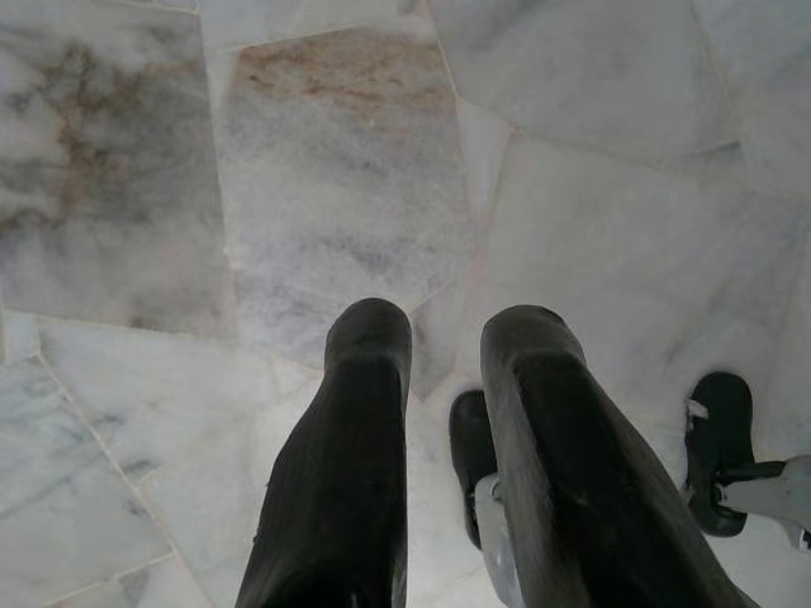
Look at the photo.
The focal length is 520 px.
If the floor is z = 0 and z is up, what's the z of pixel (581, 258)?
Pixel (581, 258) is 0.0 centimeters above the floor.
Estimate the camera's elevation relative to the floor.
The lens's height over the floor is 63.4 centimeters.
